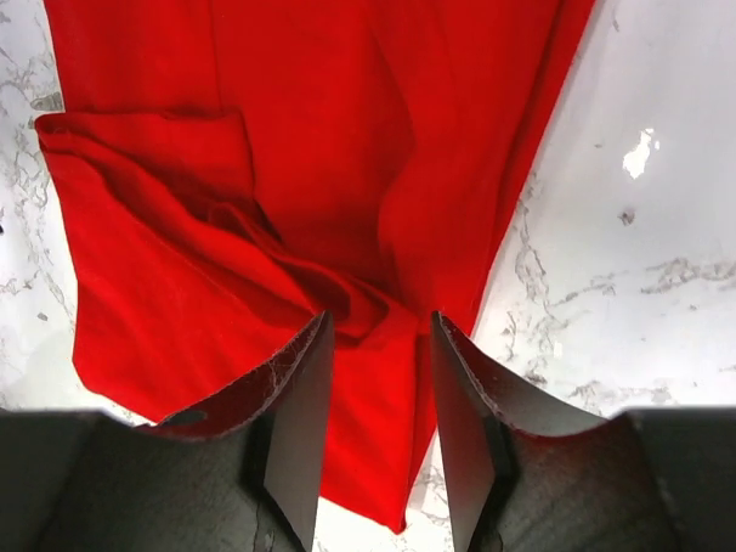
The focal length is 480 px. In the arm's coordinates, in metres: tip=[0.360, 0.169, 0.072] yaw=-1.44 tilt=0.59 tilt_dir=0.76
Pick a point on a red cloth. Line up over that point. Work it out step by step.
Red cloth: at (282, 145)
Spot straight below the gripper: (412, 286)
Gap right in the image ≈ -0.056 m
Gap up in the image ≈ 0.048 m
Image right, in the arm's axes = (cos(yaw), sin(yaw)) = (cos(-1.44), sin(-1.44)) = (0.130, -0.991)
Image up, in the arm's axes = (-sin(yaw), cos(yaw)) = (0.991, 0.130)
Move = gap right · image right + gap up · image up = -0.056 · (0.130, -0.991) + 0.048 · (0.991, 0.130) = (0.040, 0.062) m
Goal = tip + move = (0.360, 0.169) + (0.040, 0.062) = (0.400, 0.231) m
Distance to move = √(0.040² + 0.062²) = 0.074 m
Lined up already (within 0.02 m)? 0.074 ≥ 0.02, so no
